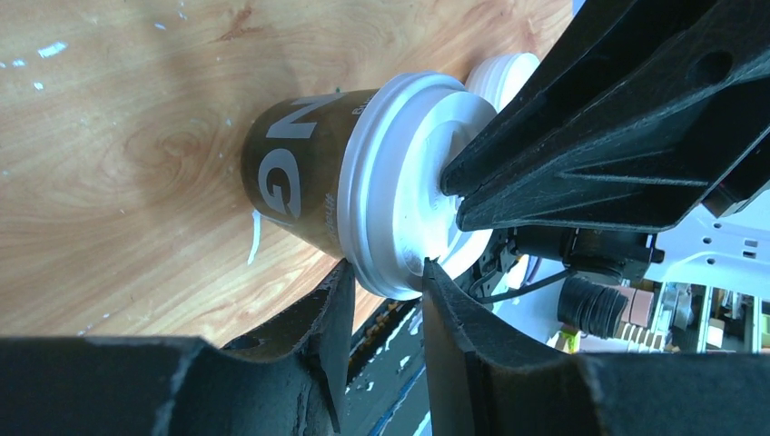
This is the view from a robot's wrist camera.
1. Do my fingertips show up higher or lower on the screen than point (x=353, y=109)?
lower
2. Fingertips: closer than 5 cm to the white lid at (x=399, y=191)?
yes
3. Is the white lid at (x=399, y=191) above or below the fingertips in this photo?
above
